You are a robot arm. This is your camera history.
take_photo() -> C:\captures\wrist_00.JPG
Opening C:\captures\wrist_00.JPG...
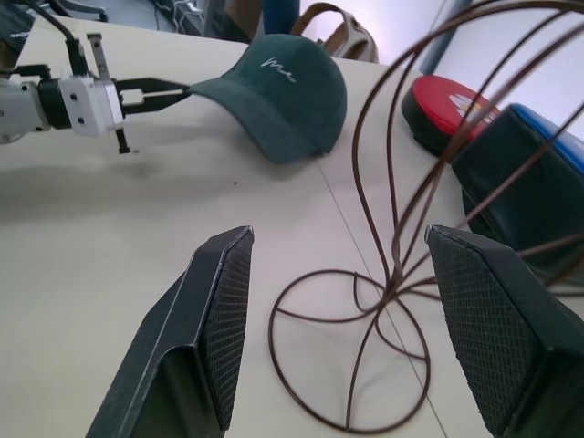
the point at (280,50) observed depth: 47.5 cm
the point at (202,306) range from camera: 6.4 cm
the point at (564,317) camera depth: 6.1 cm
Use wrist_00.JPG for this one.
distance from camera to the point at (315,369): 30.3 cm
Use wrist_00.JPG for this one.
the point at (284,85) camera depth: 46.5 cm
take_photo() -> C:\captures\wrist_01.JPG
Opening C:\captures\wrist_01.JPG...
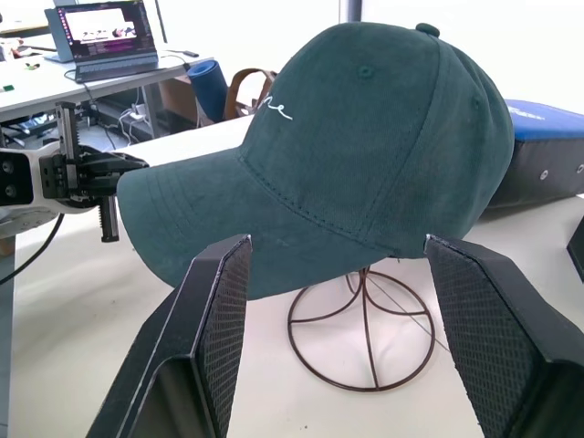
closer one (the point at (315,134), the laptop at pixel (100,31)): the point at (315,134)
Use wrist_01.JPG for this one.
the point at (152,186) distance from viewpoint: 24.4 cm
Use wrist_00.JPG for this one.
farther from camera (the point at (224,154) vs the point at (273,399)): the point at (224,154)
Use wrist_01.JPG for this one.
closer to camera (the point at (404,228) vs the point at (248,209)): the point at (404,228)
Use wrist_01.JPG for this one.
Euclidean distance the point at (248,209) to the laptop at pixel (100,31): 119.8 cm
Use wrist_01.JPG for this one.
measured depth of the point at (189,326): 6.2 cm
